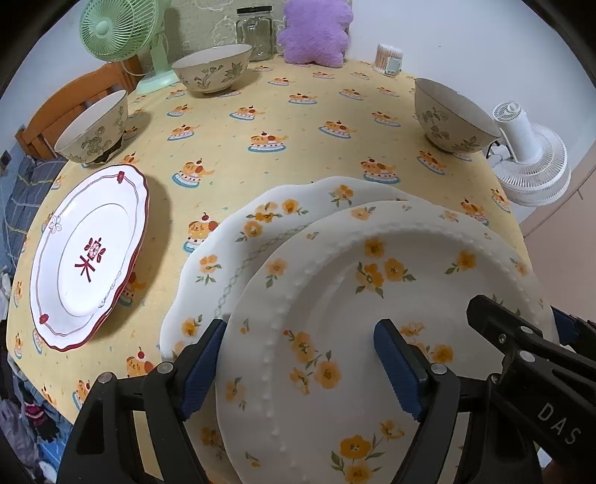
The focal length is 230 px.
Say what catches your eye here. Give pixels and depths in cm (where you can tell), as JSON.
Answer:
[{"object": "red-edged plate", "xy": [89, 256]}, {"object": "tablecloth", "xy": [298, 123], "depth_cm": 22.9}, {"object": "top plate", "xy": [391, 298], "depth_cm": 13.2}, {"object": "larger flowered plate", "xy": [231, 238], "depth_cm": 12.6}]

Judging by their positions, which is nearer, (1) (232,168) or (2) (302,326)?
(2) (302,326)

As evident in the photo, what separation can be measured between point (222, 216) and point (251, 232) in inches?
2.17

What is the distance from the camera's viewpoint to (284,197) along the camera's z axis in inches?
5.43

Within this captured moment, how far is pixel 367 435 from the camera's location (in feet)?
0.323

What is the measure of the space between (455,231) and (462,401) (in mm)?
104

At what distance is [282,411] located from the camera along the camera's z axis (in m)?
0.086

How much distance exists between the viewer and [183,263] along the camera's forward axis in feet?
0.503

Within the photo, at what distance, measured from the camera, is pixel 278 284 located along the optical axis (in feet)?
0.368

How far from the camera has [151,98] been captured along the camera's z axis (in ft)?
0.924

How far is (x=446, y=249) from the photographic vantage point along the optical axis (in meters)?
0.124

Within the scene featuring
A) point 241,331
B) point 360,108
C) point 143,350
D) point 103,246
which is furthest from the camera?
point 360,108

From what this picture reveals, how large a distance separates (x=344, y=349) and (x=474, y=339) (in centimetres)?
9.2

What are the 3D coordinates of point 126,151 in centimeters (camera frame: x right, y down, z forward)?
(-23.1, -14.4, 21.3)

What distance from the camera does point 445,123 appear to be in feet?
0.574

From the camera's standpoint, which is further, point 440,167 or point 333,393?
point 440,167

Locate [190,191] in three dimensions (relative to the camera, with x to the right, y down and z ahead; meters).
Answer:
(-0.098, -0.061, 0.181)

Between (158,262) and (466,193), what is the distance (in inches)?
12.25
